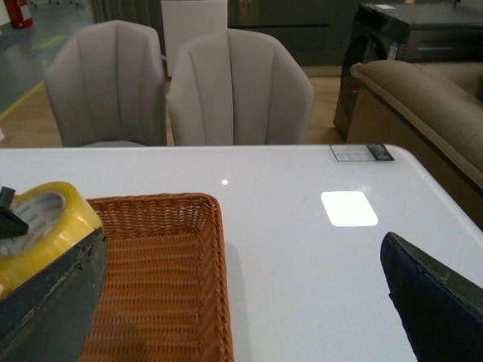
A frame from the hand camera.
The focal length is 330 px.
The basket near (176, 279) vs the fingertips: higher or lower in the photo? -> lower
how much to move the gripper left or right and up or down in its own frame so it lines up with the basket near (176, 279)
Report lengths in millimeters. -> left by 66 mm, down by 302 mm
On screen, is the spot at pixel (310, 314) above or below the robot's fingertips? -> below
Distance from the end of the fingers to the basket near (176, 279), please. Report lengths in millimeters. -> 396 mm
